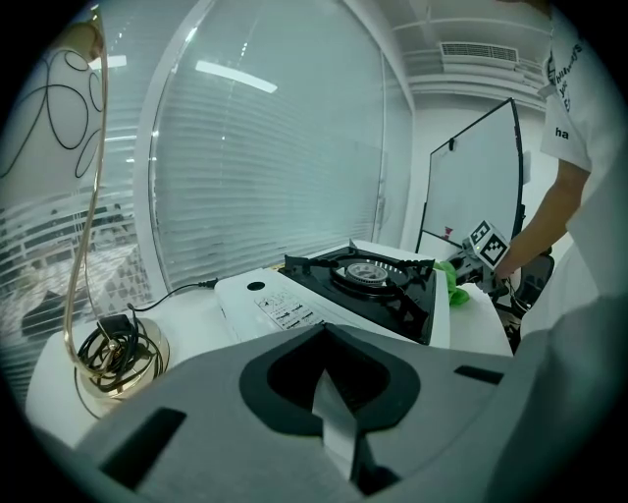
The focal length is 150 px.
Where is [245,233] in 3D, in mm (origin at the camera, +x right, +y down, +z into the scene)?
(-201, -51, 383)

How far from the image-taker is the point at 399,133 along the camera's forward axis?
1.015m

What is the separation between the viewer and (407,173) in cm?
142.1

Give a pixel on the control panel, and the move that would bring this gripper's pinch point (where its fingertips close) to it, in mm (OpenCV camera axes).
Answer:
[281, 308], offset (-47, 6, 35)

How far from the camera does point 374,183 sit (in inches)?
33.67

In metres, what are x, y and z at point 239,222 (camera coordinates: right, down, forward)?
(-0.209, -0.078, 0.364)

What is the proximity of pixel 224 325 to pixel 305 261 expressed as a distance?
0.175 meters

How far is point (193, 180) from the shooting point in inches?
10.00

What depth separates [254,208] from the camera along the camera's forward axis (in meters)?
0.385

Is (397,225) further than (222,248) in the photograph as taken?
Yes

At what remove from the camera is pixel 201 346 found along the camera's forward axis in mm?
160

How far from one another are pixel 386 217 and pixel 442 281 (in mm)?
1124

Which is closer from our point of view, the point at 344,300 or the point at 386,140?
the point at 344,300

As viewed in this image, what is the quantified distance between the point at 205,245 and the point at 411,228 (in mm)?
2071

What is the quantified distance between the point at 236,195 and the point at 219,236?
0.376 ft

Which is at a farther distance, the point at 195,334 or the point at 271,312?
the point at 195,334

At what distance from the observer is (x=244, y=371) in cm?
5.3

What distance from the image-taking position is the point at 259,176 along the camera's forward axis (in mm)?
365
